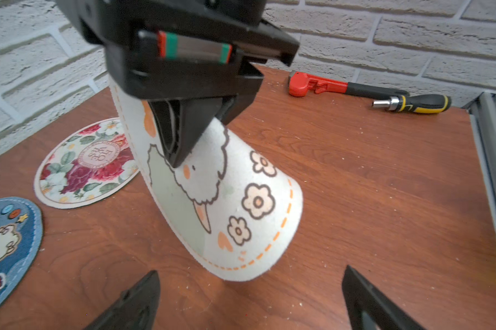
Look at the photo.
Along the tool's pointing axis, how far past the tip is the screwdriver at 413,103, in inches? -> The screwdriver at 413,103: 10.4 in.
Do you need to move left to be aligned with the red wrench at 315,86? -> nope
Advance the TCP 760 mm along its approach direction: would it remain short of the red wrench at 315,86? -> nope
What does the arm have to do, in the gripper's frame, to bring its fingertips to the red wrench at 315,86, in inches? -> In the gripper's frame, the offset from the fingertips to the red wrench at 315,86 is 4.9 in to the right, 2.3 in up and 13.2 in forward.
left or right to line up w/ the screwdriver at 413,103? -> Right, I think.
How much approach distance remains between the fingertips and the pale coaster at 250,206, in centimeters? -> About 1.8 cm.
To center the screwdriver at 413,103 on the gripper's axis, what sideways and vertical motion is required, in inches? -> You'd move 10.7 in to the right and 1.6 in up.
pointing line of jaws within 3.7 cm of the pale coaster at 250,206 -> yep
